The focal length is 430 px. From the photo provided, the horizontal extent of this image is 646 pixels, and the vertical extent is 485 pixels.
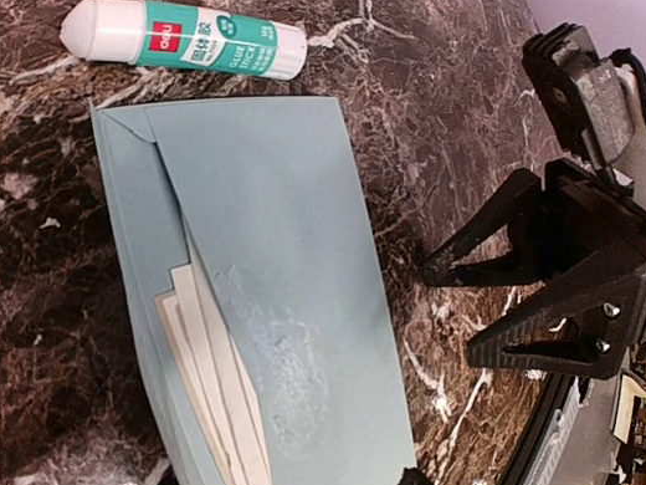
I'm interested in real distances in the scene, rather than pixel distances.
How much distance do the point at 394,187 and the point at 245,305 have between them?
0.346 feet

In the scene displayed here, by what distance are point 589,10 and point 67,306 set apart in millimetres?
652

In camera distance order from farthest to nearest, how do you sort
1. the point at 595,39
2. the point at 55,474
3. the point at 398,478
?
the point at 595,39, the point at 398,478, the point at 55,474

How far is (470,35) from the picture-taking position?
12.24 inches

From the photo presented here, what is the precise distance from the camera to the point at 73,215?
0.380ft

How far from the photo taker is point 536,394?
0.333 meters

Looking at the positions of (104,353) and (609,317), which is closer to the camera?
(104,353)

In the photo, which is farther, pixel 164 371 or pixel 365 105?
pixel 365 105

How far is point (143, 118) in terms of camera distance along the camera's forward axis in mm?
132

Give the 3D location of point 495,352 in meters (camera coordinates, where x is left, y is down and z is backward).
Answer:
(-0.071, 0.044, -0.161)

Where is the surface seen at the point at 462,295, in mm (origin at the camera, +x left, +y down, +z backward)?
(-86, 32, -252)

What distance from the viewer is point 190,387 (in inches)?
5.31

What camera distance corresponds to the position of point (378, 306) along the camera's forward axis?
199mm

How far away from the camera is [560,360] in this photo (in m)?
0.163

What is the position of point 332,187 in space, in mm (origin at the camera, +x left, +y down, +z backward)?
(-4, -24, -187)

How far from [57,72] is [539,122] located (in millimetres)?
424

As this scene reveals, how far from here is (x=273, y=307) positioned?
6.28 inches

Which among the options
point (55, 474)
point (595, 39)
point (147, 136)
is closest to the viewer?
point (55, 474)

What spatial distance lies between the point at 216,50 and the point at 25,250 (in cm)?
9.0

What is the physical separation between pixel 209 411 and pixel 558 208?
18.1 centimetres

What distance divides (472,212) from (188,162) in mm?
194

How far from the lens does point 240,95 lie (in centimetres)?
16.1
